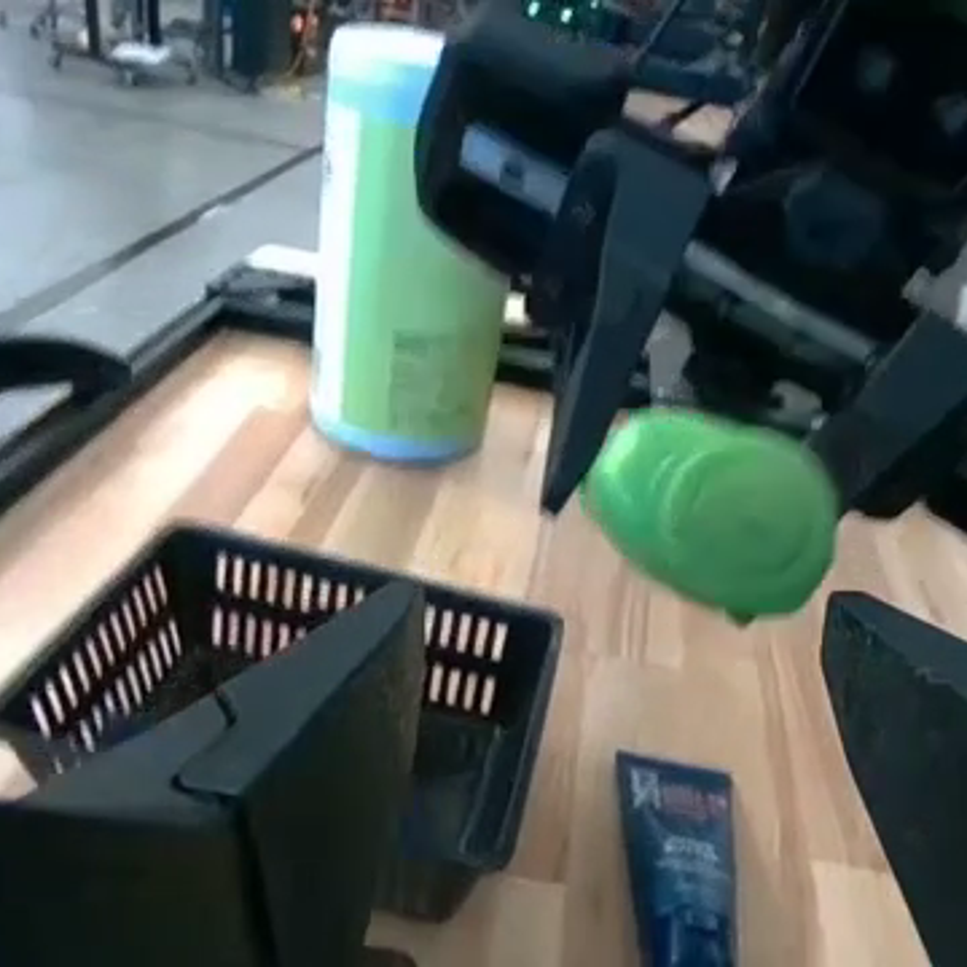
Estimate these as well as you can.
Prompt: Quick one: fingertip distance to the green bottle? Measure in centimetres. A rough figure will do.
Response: About 2 cm.

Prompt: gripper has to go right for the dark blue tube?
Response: Yes

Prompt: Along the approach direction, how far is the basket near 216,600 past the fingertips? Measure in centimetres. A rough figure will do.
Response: The basket near 216,600: 21 cm.

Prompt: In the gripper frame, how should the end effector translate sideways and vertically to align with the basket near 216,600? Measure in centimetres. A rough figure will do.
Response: Move 14 cm left and 10 cm down.

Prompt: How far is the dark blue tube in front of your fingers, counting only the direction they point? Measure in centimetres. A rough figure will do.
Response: About 16 cm along the axis.

